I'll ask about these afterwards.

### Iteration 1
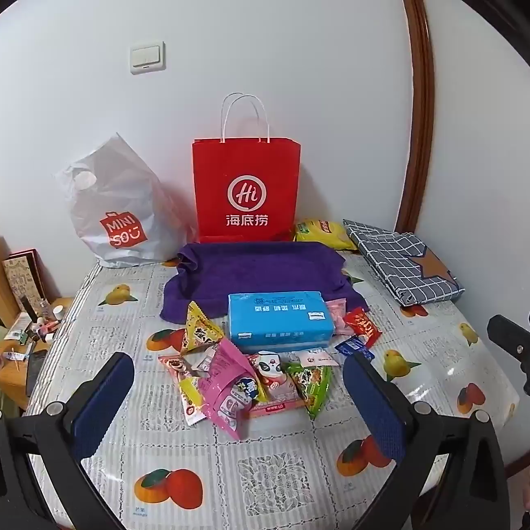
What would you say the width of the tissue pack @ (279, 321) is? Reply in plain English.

The tissue pack @ (279, 321) is roughly 0.093 metres across.

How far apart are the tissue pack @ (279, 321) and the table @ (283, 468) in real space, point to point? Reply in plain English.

The distance separating the tissue pack @ (279, 321) and the table @ (283, 468) is roughly 0.203 metres.

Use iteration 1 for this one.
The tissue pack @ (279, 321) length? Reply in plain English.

The longest measurement of the tissue pack @ (279, 321) is around 0.153 metres.


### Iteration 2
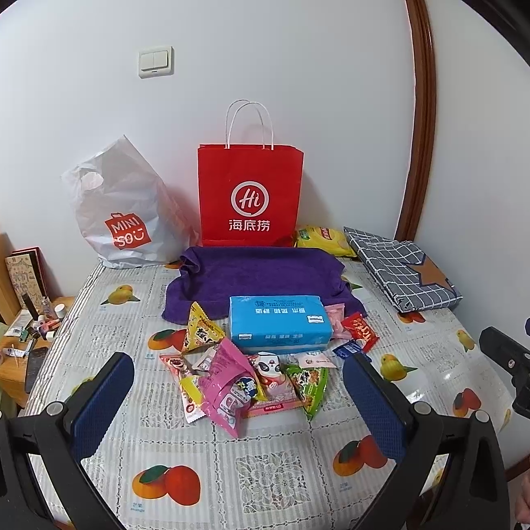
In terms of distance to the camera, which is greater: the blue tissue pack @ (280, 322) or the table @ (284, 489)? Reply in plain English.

In this photo, of the blue tissue pack @ (280, 322) and the table @ (284, 489), the more distant one is the blue tissue pack.

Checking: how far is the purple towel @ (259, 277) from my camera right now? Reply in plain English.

Along the camera's viewing axis, the purple towel @ (259, 277) is 0.556 metres out.

